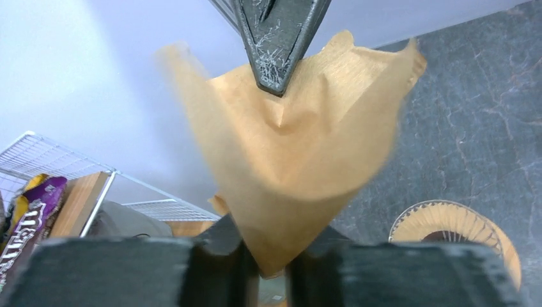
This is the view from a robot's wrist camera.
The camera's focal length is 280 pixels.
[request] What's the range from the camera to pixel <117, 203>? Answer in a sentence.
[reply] The distance between the lens and pixel <117, 203> is 39.2 cm.
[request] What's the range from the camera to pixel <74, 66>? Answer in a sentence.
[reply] The distance between the lens and pixel <74, 66> is 52.5 cm.
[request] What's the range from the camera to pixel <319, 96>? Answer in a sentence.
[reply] The distance between the lens and pixel <319, 96> is 13.1 cm.
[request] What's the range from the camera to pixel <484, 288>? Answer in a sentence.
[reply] The distance between the lens and pixel <484, 288> is 3.0 cm.
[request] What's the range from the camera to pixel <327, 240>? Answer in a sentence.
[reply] The distance between the lens and pixel <327, 240> is 7.5 cm.
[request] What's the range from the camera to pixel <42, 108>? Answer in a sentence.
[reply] The distance between the lens and pixel <42, 108> is 48.6 cm.
